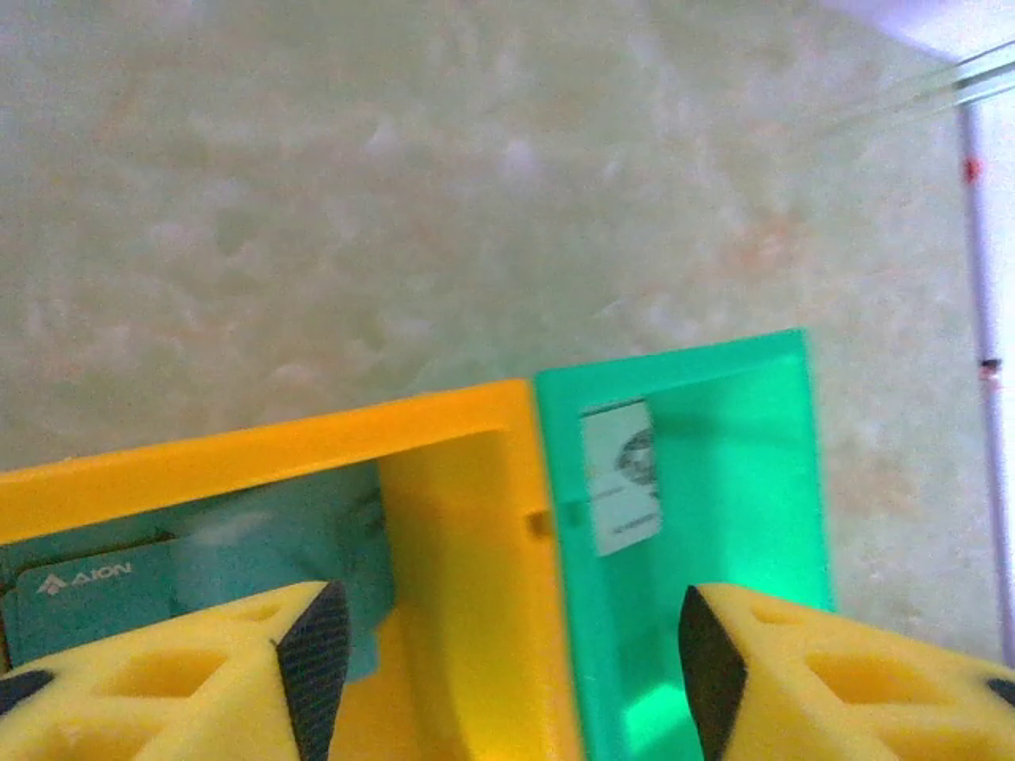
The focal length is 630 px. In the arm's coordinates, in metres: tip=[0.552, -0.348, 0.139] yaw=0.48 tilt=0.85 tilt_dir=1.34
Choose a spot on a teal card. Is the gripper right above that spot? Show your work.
Teal card: at (95, 600)
Where the gripper would land: (302, 509)
Offset right in the picture: about -0.050 m
Offset up in the picture: about -0.019 m
Picture right, in the arm's axes = (cos(yaw), sin(yaw)) = (cos(0.48), sin(0.48)) = (0.887, 0.462)
Picture up, in the arm's axes = (-sin(yaw), cos(yaw)) = (-0.462, 0.887)
Move = offset right * picture right + offset up * picture up = -0.050 * (0.887, 0.462) + (-0.019) * (-0.462, 0.887) = (-0.036, -0.040) m
Goal = tip + move = (0.552, -0.348) + (-0.036, -0.040) = (0.516, -0.388) m
Length of the move = sqrt((-0.036)^2 + (-0.040)^2) = 0.054 m
Lined up (within 0.02 m)? 0.054 >= 0.02, so no
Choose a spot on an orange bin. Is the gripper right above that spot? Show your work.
Orange bin: at (460, 538)
Where the gripper would land: (302, 509)
Offset right in the picture: about 0.029 m
Offset up in the picture: about -0.005 m
Picture right, in the arm's axes = (cos(yaw), sin(yaw)) = (cos(0.48), sin(0.48)) = (0.887, 0.462)
Picture up, in the arm's axes = (-sin(yaw), cos(yaw)) = (-0.462, 0.887)
Move = offset right * picture right + offset up * picture up = 0.029 * (0.887, 0.462) + (-0.005) * (-0.462, 0.887) = (0.028, 0.009) m
Goal = tip + move = (0.552, -0.348) + (0.028, 0.009) = (0.580, -0.339) m
Length of the move = sqrt(0.028^2 + 0.009^2) = 0.029 m
Lined up (within 0.02 m)? 0.029 >= 0.02, so no
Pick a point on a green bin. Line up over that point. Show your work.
Green bin: at (747, 476)
Where the gripper would land: (302, 509)
Offset right in the picture: about 0.154 m
Offset up in the picture: about 0.007 m
Picture right, in the arm's axes = (cos(yaw), sin(yaw)) = (cos(0.48), sin(0.48)) = (0.887, 0.462)
Picture up, in the arm's axes = (-sin(yaw), cos(yaw)) = (-0.462, 0.887)
Move = offset right * picture right + offset up * picture up = 0.154 * (0.887, 0.462) + 0.007 * (-0.462, 0.887) = (0.133, 0.077) m
Goal = tip + move = (0.552, -0.348) + (0.133, 0.077) = (0.685, -0.271) m
Length of the move = sqrt(0.133^2 + 0.077^2) = 0.154 m
Lined up before moving (within 0.02 m)? 0.154 >= 0.02, so no
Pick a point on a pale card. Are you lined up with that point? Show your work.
Pale card: at (624, 476)
Where the gripper would land: (302, 509)
Offset right in the picture: about 0.129 m
Offset up in the picture: about 0.006 m
Picture right, in the arm's axes = (cos(yaw), sin(yaw)) = (cos(0.48), sin(0.48)) = (0.887, 0.462)
Picture up, in the arm's axes = (-sin(yaw), cos(yaw)) = (-0.462, 0.887)
Move = offset right * picture right + offset up * picture up = 0.129 * (0.887, 0.462) + 0.006 * (-0.462, 0.887) = (0.112, 0.065) m
Goal = tip + move = (0.552, -0.348) + (0.112, 0.065) = (0.664, -0.283) m
Length of the move = sqrt(0.112^2 + 0.065^2) = 0.129 m
Lined up (within 0.02 m)? 0.129 >= 0.02, so no
